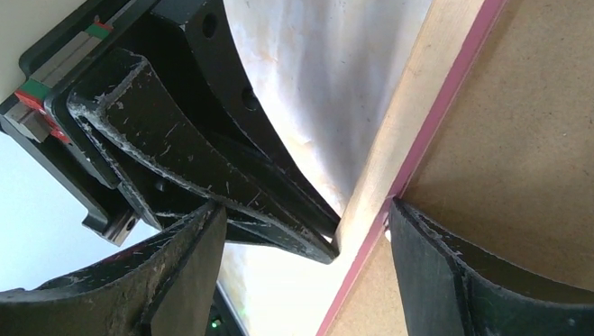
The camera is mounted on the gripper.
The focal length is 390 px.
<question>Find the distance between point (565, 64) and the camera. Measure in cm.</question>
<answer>9.1 cm.</answer>
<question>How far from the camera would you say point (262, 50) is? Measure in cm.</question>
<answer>23.0 cm.</answer>
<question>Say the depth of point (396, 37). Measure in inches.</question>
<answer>5.5 in.</answer>
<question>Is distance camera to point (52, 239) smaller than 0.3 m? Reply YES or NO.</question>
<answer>NO.</answer>
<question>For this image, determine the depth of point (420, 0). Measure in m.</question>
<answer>0.127 m.</answer>
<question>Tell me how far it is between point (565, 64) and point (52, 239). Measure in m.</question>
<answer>0.704 m.</answer>
